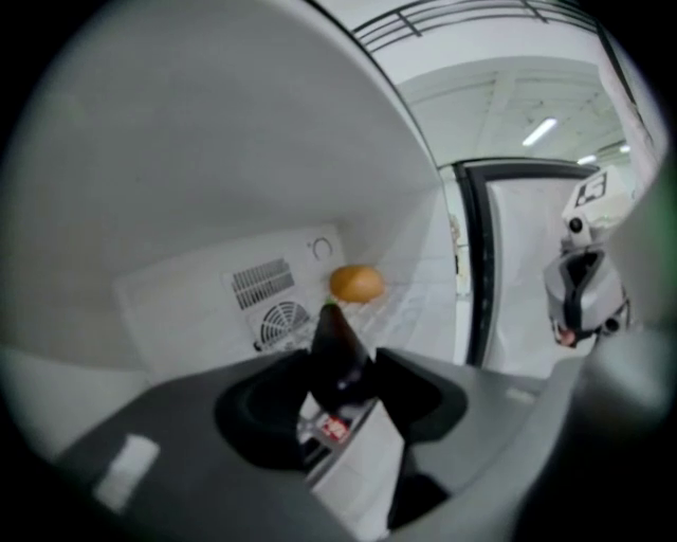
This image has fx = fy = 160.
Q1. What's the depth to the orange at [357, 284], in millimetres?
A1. 228mm

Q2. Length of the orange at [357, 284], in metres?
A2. 0.08m

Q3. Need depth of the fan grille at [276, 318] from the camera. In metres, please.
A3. 0.20m

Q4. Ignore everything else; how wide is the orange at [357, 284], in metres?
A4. 0.06m

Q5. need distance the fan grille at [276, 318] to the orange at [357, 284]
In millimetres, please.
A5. 122mm

